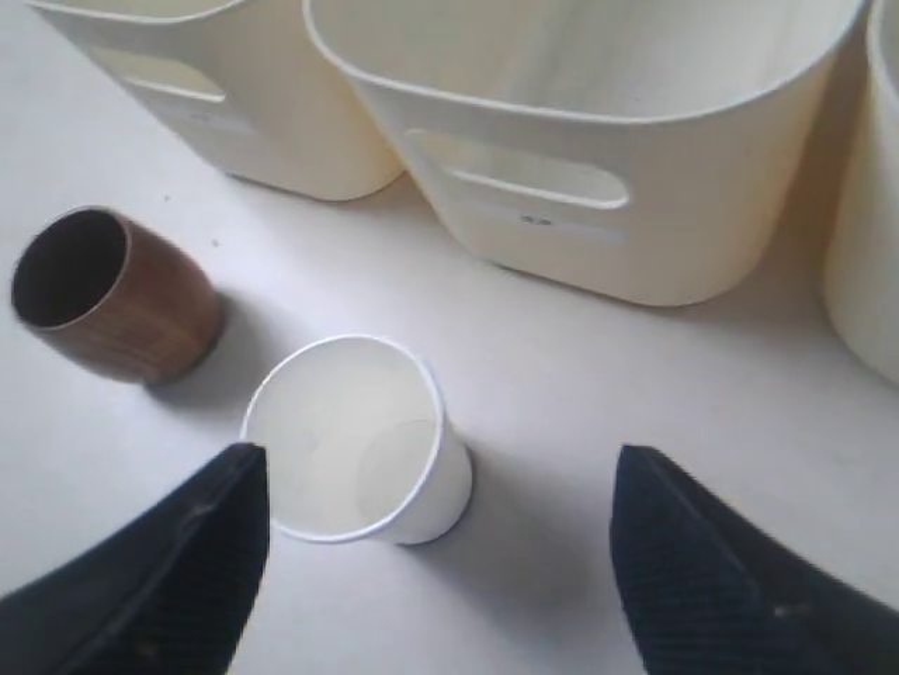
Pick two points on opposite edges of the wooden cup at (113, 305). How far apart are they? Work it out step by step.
Real span ≈ 6.8 cm
Opposite edges: (79, 364), (156, 235)
Apparent span = sqrt((156 - 79)^2 + (364 - 235)^2) = 150 px
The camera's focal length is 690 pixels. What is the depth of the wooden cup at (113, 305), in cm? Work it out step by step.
Depth = focal length * real span / apparent span = 690 * 6.8 / 150 = 31.3 cm
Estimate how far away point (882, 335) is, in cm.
24.1
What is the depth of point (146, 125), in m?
0.468
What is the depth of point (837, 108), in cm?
32.1
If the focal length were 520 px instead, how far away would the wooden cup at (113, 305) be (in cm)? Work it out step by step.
Depth = focal length * real span / apparent span = 520 * 6.8 / 150 = 23.6 cm
